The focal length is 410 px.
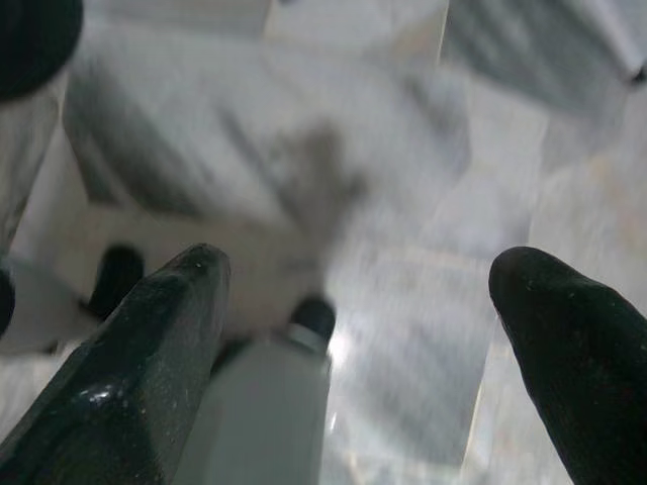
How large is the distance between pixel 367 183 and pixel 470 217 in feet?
0.568

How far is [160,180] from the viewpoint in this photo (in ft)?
2.149

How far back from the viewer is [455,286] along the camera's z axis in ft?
2.105

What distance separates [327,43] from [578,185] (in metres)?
0.471

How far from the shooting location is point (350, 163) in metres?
0.657

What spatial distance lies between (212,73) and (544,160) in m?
0.558

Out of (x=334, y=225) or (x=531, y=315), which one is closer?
(x=531, y=315)

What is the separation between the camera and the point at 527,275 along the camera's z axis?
8.7 cm

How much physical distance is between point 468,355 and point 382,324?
0.460 feet

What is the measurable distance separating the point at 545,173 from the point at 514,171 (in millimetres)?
52

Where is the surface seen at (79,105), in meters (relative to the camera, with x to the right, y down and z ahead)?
(-0.391, -0.212, 0.666)

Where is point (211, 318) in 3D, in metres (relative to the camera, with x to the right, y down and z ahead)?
(-0.023, 0.017, 0.087)

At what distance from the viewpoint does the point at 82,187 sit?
2.145 ft

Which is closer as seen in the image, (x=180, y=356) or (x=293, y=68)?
(x=180, y=356)

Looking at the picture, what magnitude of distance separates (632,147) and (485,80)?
0.262 m

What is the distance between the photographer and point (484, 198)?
657 mm

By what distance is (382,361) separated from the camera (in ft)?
2.068

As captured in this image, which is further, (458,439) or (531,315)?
(458,439)

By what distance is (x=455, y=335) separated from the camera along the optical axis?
63.4 cm

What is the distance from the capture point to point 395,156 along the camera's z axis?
65.9 centimetres

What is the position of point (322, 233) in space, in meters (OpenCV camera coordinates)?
(0.002, -0.004, 0.646)
